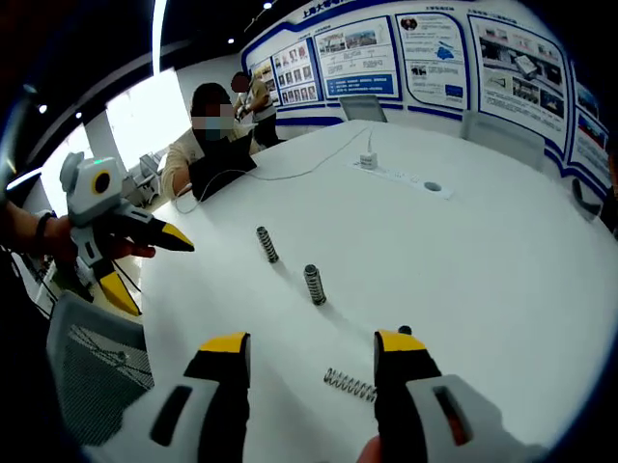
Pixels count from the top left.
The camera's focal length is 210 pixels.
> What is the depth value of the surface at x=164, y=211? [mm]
~559mm.
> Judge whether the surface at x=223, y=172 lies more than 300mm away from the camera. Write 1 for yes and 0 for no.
1
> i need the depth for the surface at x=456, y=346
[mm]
~149mm.
